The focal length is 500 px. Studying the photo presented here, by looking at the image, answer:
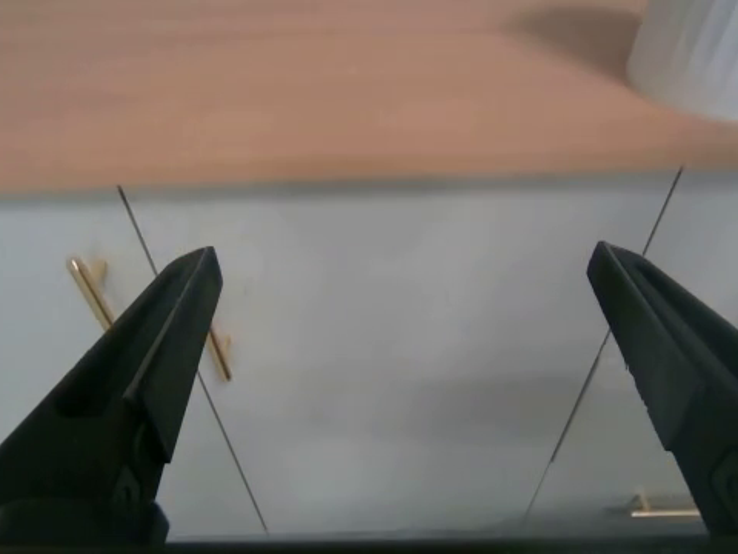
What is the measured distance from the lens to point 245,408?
54.6 centimetres

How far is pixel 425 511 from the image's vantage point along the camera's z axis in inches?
30.64

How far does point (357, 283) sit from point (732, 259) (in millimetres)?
317

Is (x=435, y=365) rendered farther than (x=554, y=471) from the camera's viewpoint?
No

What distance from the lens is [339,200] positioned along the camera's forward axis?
14.00 inches

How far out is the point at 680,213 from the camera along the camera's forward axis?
0.379 metres

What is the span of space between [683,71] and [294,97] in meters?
0.294

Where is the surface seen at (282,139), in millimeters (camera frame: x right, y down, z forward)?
(-62, -97, 358)

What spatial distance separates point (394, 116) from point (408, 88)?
61 mm

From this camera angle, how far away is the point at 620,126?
0.369 metres

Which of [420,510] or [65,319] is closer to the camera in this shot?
[65,319]

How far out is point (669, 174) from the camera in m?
0.350

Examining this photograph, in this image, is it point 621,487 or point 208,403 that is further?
point 621,487

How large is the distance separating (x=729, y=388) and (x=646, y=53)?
39.4cm

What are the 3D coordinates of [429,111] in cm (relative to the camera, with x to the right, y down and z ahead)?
(4.7, -12.9, 39.4)

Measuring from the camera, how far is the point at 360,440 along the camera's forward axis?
1.991ft

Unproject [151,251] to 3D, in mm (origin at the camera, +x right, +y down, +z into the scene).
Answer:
(-166, -19, 383)

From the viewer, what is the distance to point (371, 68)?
0.471 m

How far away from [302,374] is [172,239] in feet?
0.652

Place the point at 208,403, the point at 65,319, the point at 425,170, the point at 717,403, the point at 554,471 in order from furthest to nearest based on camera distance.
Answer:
1. the point at 554,471
2. the point at 208,403
3. the point at 65,319
4. the point at 425,170
5. the point at 717,403

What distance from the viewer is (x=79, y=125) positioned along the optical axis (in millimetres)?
387

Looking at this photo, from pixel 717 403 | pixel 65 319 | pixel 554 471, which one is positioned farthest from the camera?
pixel 554 471

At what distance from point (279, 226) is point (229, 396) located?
0.240 metres
